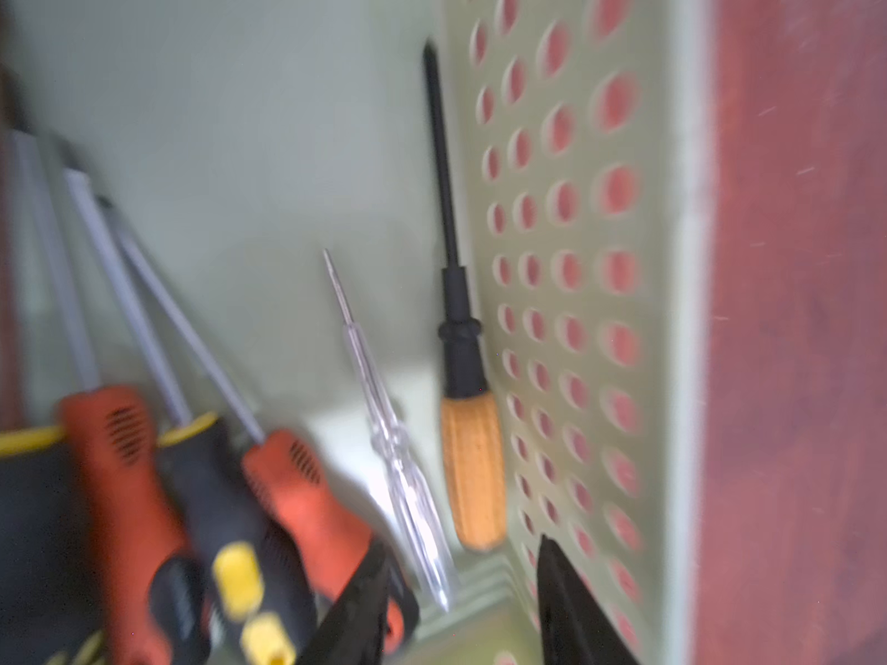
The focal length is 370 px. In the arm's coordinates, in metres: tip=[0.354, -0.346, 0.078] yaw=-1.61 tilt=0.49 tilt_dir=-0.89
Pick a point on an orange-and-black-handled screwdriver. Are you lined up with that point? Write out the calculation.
Orange-and-black-handled screwdriver: at (148, 569)
Spot straight below the gripper: (417, 453)
Error right in the picture ≈ -0.081 m
Error up in the picture ≈ -0.012 m
Picture right, in the arm's axes = (cos(yaw), sin(yaw)) = (cos(-1.61), sin(-1.61)) = (-0.039, -0.999)
Picture up, in the arm's axes = (-sin(yaw), cos(yaw)) = (0.999, -0.039)
Move = error right * picture right + error up * picture up = -0.081 * (-0.039, -0.999) + (-0.012) * (0.999, -0.039) = (-0.009, 0.081) m
Goal = tip + move = (0.354, -0.346) + (-0.009, 0.081) = (0.345, -0.265) m
Length of the move = sqrt((-0.009)^2 + 0.081^2) = 0.081 m
Lined up (within 0.02 m)? 0.081 >= 0.02, so no
